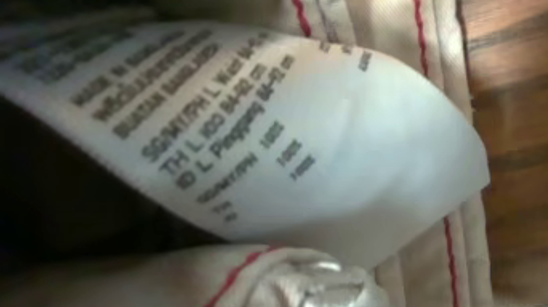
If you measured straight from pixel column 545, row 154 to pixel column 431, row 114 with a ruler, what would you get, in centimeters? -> 2.5 centimeters
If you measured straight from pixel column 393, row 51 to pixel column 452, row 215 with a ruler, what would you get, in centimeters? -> 3.3 centimeters
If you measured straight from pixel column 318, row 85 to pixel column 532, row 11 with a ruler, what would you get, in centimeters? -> 4.1 centimeters
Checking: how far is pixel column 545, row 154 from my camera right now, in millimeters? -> 88 millimeters
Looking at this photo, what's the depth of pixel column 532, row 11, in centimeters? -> 8.3 centimeters
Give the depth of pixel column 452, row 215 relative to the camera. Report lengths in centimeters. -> 9.7 centimeters
